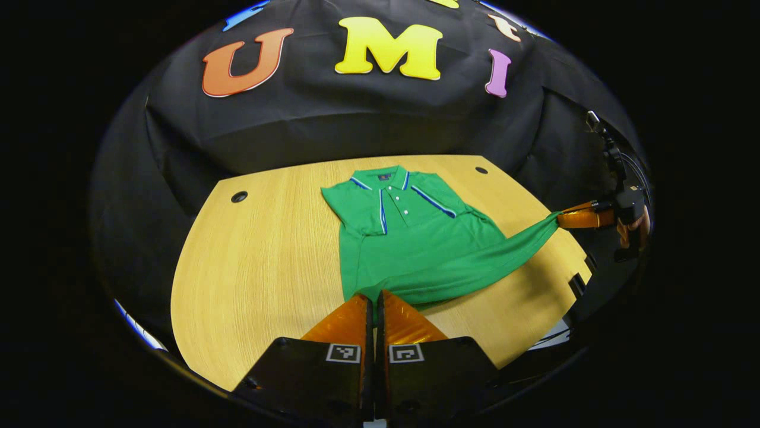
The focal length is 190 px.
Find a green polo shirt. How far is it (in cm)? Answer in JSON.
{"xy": [426, 248], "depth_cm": 32.7}
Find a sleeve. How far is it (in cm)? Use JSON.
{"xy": [352, 201], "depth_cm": 41.3}
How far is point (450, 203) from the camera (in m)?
0.429
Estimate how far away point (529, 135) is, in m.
0.627
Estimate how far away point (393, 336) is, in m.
0.081
